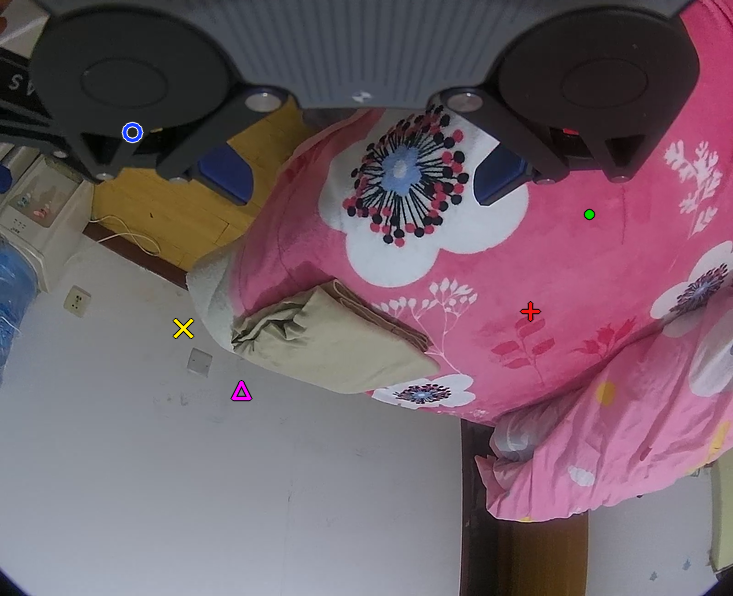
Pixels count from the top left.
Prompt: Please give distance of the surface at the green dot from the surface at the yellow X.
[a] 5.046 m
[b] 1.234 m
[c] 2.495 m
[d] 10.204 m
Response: [b] 1.234 m

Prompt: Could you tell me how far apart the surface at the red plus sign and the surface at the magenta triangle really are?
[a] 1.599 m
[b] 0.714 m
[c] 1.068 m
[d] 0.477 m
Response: [c] 1.068 m

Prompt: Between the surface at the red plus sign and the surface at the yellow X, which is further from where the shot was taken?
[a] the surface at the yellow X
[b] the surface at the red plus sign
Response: [a] the surface at the yellow X

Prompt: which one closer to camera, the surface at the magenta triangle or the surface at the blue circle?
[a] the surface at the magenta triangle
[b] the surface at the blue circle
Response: [b] the surface at the blue circle

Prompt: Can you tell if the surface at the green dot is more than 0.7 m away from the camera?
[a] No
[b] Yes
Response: [a] No

